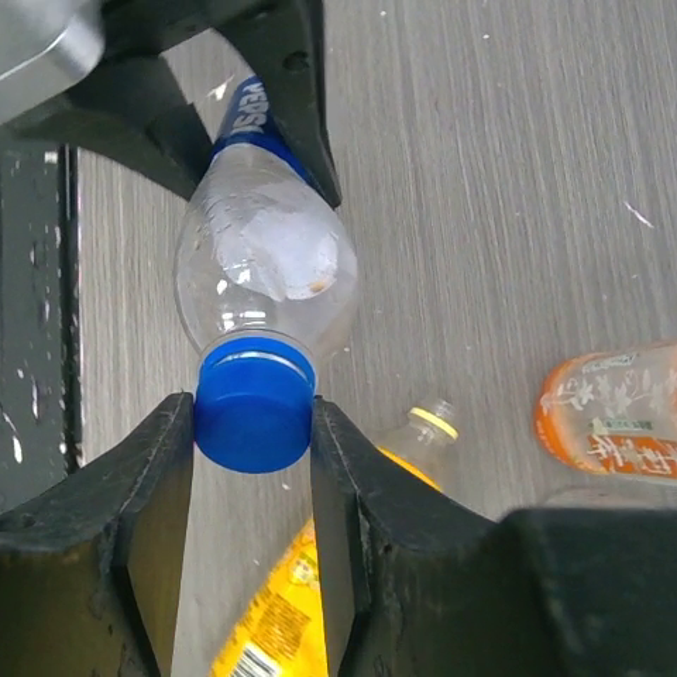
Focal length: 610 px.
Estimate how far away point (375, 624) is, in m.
0.07
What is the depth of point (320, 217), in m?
0.19
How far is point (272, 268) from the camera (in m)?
0.17
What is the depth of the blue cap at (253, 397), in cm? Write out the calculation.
True size: about 3.3 cm
Opposite edges: (247, 471), (259, 337)
Size in the image = sqrt((259 - 247)^2 + (471 - 337)^2) = 135 px
Distance from the camera = focal length * true size / size in the image = 610 * 3.3 / 135 = 14.9 cm
